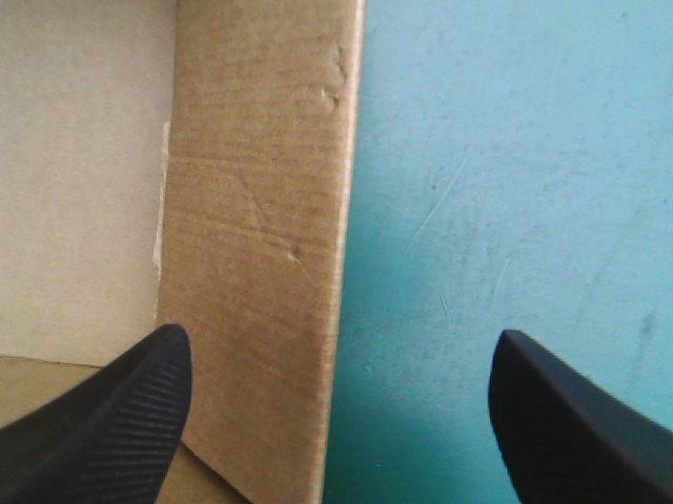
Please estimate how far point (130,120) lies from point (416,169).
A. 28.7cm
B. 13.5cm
B
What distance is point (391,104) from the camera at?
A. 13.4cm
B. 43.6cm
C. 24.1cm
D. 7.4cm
C
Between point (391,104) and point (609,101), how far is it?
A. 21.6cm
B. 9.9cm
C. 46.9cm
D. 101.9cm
B
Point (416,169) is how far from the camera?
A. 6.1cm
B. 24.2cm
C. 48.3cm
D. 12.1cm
B
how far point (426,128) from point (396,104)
1.8cm
